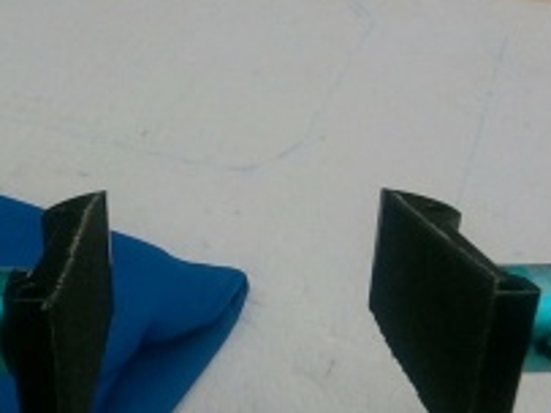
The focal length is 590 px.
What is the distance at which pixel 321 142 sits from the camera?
0.281m

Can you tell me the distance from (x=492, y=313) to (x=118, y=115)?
0.840ft

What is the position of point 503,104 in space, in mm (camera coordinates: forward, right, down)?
(298, 104, -47)

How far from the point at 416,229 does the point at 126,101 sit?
0.804 feet

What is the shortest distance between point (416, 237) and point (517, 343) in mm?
23

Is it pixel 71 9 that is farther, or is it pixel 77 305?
pixel 71 9

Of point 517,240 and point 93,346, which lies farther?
point 517,240

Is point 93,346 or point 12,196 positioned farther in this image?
point 12,196

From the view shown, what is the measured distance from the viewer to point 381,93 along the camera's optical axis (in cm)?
30.9

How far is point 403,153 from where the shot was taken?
0.273m

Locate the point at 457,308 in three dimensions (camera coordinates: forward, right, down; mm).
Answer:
(87, 25, 14)

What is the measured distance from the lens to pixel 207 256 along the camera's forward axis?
229 mm

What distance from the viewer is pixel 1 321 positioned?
7.2cm

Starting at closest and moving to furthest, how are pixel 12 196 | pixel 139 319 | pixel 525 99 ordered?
pixel 139 319 → pixel 12 196 → pixel 525 99

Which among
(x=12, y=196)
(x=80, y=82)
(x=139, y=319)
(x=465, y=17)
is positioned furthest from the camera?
(x=465, y=17)

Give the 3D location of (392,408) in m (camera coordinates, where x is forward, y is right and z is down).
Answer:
(0.183, 0.035, 0.062)

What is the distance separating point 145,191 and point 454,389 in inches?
7.55

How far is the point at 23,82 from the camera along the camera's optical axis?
33.1 centimetres

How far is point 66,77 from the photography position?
334 millimetres

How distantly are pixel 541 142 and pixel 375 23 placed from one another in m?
0.130

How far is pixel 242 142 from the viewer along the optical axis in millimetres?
282

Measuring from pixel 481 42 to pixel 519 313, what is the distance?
29.1cm

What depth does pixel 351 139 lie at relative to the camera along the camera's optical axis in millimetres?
281
